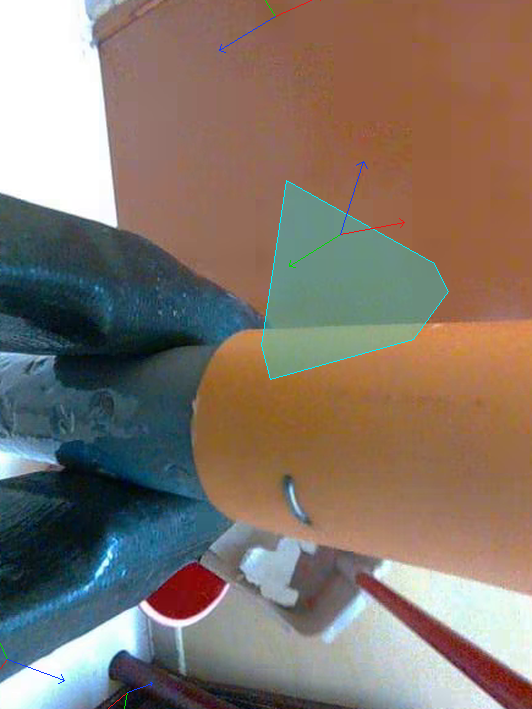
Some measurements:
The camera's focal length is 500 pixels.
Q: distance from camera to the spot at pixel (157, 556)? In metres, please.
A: 0.063
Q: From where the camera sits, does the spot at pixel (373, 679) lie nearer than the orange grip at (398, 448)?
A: No
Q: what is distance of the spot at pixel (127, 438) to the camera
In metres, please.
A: 0.065
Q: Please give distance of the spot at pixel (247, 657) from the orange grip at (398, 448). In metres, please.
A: 1.079
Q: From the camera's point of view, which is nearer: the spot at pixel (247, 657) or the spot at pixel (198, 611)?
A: spot at pixel (198, 611)
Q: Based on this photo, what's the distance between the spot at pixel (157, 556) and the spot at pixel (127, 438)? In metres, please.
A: 0.016
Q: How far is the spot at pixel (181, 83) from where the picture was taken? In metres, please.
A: 0.913
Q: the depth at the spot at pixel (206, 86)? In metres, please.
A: 0.884
